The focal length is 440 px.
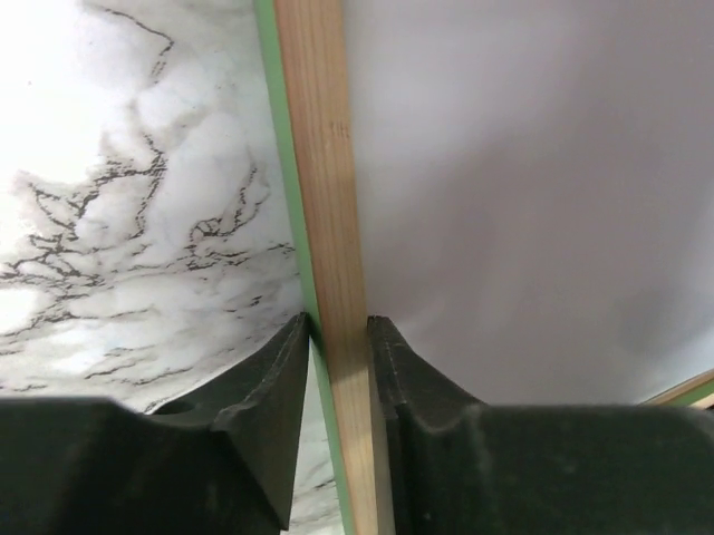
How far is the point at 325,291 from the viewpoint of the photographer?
130mm

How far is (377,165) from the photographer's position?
0.431 ft

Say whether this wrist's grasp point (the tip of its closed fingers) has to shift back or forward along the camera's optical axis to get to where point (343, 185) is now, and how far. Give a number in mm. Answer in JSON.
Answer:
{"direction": "back", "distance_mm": 31}

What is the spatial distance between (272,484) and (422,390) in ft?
0.129

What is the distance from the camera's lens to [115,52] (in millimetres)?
97

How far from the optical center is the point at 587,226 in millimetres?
185

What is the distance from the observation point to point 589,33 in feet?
0.460

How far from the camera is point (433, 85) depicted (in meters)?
0.126

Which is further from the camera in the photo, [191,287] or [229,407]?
[191,287]

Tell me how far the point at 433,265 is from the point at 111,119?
0.355 ft

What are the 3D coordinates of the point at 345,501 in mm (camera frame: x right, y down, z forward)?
(-6, 100, 190)

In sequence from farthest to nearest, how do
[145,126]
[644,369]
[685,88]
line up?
[644,369]
[685,88]
[145,126]

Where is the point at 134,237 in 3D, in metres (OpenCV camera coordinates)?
(-0.061, -0.009, 0.117)

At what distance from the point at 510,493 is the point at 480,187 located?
0.423 feet

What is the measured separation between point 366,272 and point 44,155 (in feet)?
0.306

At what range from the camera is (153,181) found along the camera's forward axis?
11.2 centimetres

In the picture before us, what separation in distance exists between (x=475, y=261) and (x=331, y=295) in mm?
65

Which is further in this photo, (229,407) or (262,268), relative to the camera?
(262,268)

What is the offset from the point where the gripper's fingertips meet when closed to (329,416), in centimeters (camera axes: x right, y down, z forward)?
(-0.5, 3.5, 1.4)

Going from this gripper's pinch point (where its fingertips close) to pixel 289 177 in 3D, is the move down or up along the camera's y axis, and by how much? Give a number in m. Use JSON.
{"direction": "up", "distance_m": 0.045}

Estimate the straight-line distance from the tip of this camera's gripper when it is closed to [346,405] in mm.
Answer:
28

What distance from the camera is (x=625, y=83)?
0.512 feet

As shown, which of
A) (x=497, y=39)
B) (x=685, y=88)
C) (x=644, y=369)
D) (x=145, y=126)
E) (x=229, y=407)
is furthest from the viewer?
(x=644, y=369)

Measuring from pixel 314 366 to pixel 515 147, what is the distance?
4.11 inches

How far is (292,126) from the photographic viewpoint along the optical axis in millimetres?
106

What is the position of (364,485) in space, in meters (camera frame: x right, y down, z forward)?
(0.002, 0.088, 0.179)
